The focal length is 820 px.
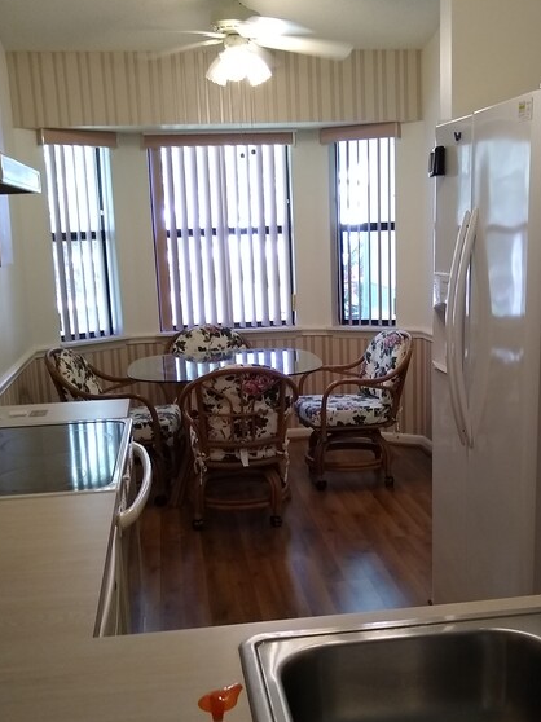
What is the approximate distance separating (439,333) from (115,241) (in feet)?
11.6

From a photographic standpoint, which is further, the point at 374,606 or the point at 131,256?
the point at 131,256

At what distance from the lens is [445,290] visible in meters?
2.98

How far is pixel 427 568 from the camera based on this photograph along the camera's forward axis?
3745 mm

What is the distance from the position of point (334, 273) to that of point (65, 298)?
1.94m

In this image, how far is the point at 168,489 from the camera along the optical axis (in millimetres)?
4988

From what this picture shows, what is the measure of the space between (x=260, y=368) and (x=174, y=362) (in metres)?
1.20

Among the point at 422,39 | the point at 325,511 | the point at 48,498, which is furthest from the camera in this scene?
the point at 422,39

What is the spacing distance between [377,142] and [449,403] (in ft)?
11.2

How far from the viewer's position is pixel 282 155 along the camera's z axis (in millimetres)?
6131

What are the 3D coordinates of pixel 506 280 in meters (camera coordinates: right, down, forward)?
(0.71, -0.24, 2.46)

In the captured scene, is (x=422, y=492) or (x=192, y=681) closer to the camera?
(x=192, y=681)

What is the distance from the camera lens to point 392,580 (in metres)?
3.63

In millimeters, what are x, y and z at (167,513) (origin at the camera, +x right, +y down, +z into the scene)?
(-585, 868, 4678)

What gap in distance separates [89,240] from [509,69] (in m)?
3.65

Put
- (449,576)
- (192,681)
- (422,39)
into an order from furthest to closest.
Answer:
(422,39), (449,576), (192,681)

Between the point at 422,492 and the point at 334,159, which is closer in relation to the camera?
the point at 422,492

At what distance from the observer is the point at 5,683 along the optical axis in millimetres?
1013

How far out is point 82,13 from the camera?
4607 mm

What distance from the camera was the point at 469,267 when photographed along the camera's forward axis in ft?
8.80

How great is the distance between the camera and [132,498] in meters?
2.50

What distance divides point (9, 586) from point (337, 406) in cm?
381

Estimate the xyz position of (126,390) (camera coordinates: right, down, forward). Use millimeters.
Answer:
(-1016, 210, 5868)
